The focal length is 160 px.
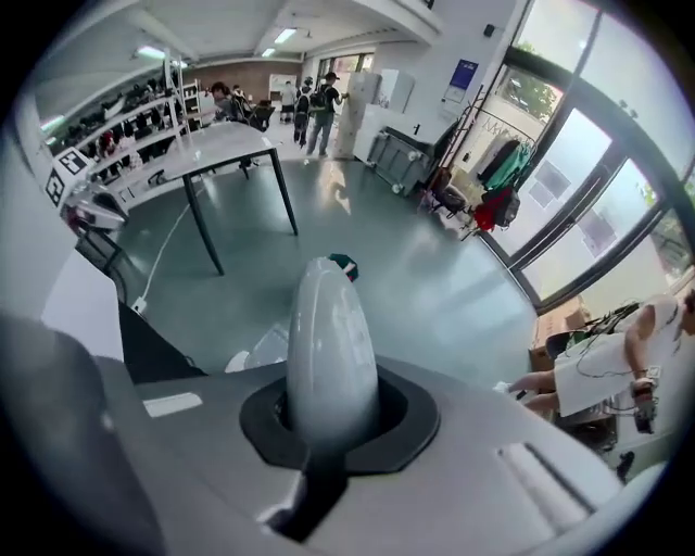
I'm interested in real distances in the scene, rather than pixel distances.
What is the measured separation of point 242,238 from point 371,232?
1.22 meters

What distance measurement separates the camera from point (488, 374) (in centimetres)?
102.0

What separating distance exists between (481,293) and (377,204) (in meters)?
1.63

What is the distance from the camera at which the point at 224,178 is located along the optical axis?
1.73 m

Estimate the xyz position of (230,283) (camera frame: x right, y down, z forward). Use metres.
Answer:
(-0.842, 0.076, 1.033)

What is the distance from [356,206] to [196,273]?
172.3 cm

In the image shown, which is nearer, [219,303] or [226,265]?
[219,303]

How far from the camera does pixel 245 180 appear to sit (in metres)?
1.77

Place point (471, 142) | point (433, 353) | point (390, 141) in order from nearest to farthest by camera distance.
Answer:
point (433, 353) < point (471, 142) < point (390, 141)

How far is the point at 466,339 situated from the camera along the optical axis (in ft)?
3.85

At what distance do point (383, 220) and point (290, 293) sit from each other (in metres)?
1.31

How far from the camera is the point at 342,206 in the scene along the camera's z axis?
5.879 feet

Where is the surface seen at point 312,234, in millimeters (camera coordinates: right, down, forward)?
(-327, -360, 1457)

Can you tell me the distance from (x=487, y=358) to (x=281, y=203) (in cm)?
251.8

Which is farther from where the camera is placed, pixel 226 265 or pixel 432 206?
pixel 432 206

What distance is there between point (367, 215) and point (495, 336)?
1.88 metres

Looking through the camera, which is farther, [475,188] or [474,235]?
[474,235]

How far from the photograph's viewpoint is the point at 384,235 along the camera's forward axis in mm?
1662

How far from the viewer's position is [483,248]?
2058 millimetres

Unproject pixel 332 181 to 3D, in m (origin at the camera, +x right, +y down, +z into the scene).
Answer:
(-0.210, -1.273, 2.102)

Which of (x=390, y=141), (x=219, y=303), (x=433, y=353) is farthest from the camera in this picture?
(x=390, y=141)

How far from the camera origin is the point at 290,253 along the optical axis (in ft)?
4.21

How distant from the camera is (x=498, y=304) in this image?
1.49 m
